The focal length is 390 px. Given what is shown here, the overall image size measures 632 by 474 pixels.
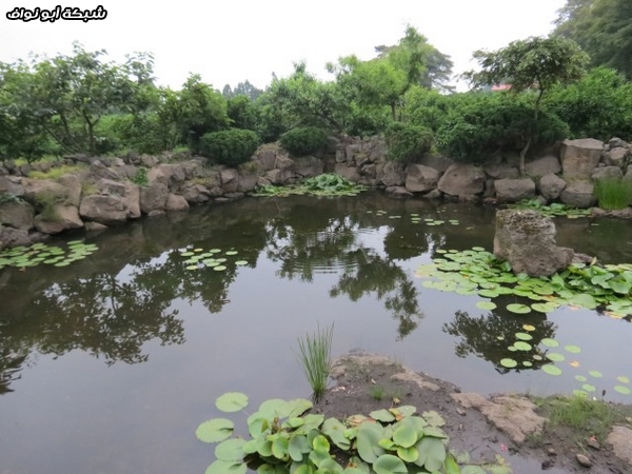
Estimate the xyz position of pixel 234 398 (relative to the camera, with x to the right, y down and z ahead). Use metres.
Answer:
(-0.58, 1.14, 2.78)

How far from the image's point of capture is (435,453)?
2.12 metres

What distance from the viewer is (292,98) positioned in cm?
1246

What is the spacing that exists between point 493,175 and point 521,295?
6020 mm

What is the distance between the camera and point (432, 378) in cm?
295

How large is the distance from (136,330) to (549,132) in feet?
29.3

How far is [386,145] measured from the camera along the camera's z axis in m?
11.6

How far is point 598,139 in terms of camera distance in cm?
926

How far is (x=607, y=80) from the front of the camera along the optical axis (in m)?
10.0

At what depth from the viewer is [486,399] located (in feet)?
8.72

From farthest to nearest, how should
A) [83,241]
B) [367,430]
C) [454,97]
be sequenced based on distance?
[454,97] > [83,241] > [367,430]

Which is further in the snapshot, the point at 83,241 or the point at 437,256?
the point at 83,241

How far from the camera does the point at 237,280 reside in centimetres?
523

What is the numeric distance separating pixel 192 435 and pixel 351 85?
11.9m

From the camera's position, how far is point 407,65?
42.0 feet

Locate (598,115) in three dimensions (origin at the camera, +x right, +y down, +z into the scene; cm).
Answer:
(663, -285, 923)

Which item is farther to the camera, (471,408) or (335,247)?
(335,247)

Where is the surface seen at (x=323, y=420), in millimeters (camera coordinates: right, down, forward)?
(49, 1134, 2430)

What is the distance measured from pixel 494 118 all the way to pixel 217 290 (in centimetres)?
741

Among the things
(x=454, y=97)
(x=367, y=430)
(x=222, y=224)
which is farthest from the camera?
(x=454, y=97)

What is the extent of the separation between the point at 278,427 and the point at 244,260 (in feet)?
12.4

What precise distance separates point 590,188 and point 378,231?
15.1 ft

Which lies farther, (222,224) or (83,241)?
(222,224)
